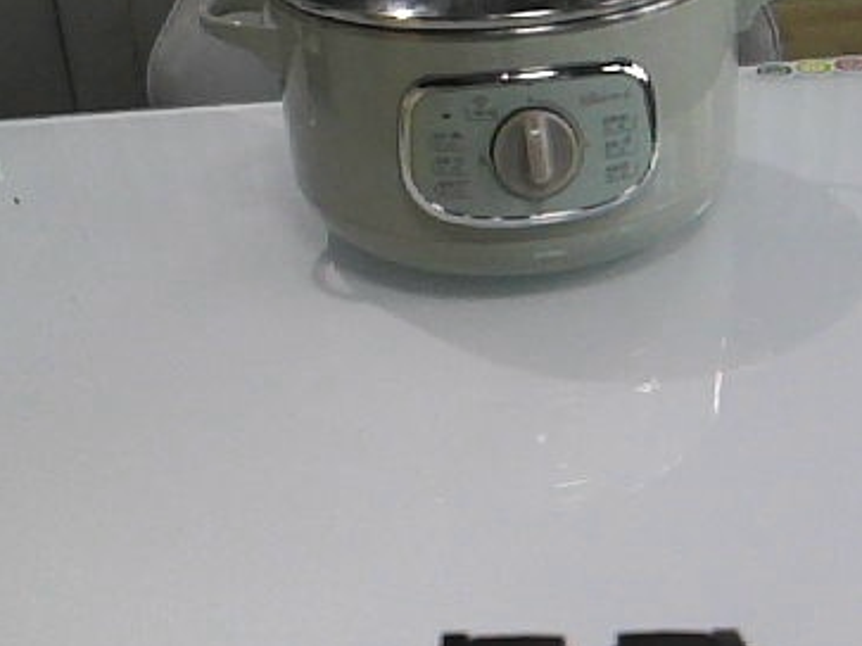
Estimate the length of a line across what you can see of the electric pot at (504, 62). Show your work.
Physical span ≈ 27.2 cm
Edge pixels: (203, 21), (732, 116)
Span in pixels = √((732 − 203)² + (116 − 21)²) = 537 px
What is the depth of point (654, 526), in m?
0.452
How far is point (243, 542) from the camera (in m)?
0.460
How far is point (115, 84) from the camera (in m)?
1.471
